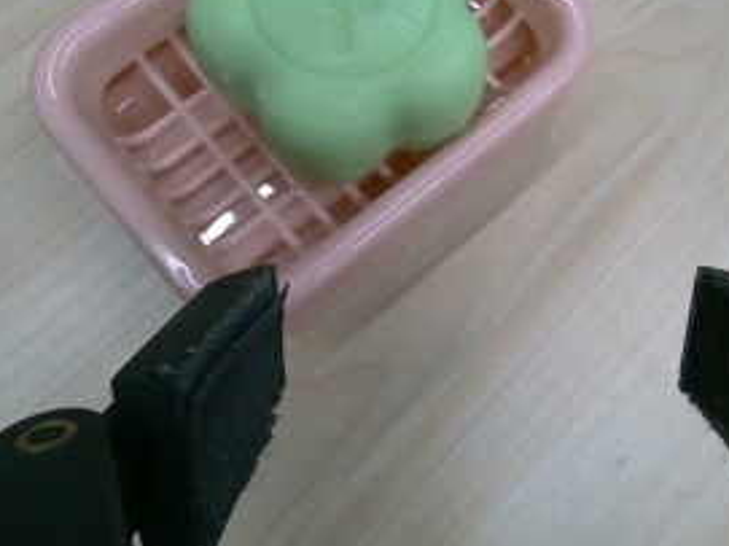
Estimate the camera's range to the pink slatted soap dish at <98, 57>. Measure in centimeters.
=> about 14.5 centimeters
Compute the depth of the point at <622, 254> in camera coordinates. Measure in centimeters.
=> about 16.4 centimeters
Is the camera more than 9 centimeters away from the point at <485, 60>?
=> yes
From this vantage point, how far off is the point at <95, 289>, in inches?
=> about 6.5 inches
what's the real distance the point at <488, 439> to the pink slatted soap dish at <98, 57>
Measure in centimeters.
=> about 13.7 centimeters
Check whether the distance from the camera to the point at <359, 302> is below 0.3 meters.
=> yes
